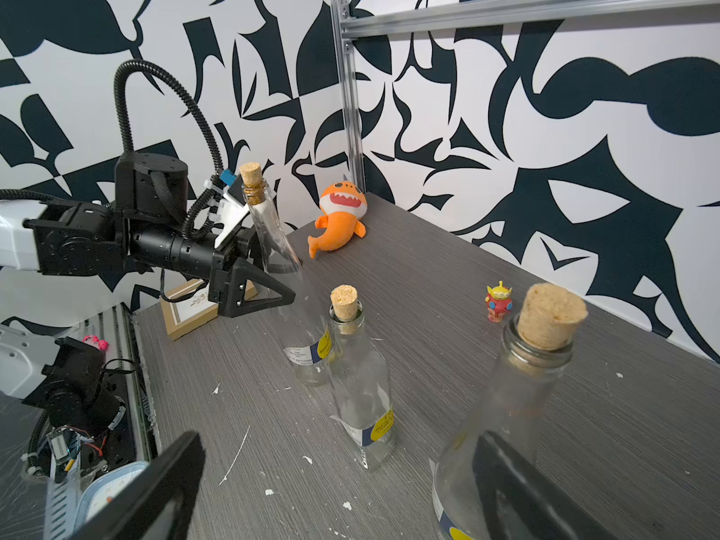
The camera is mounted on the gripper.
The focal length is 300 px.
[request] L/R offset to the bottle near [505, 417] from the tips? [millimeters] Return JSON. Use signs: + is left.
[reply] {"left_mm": -88}
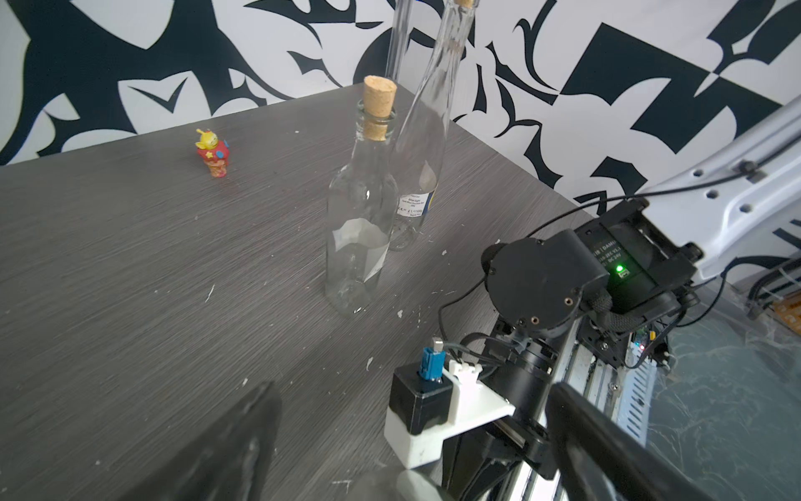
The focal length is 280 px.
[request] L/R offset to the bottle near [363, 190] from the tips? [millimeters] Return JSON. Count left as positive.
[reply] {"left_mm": 37}
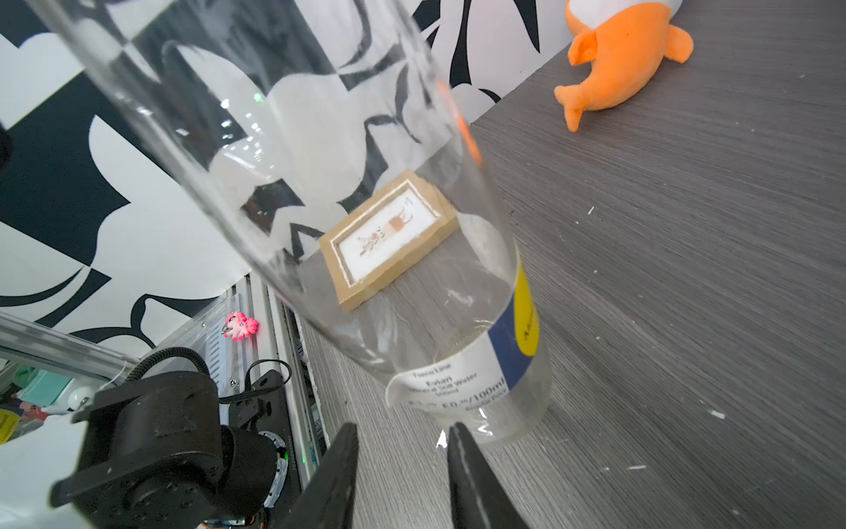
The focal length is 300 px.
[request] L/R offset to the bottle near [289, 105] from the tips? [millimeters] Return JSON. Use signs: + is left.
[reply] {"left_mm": 28}
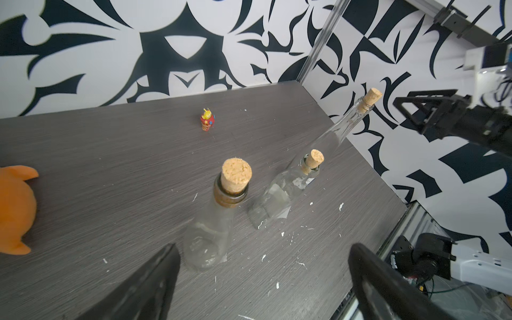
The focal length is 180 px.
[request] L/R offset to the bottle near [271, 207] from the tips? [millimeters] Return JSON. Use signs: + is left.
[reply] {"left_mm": -21}
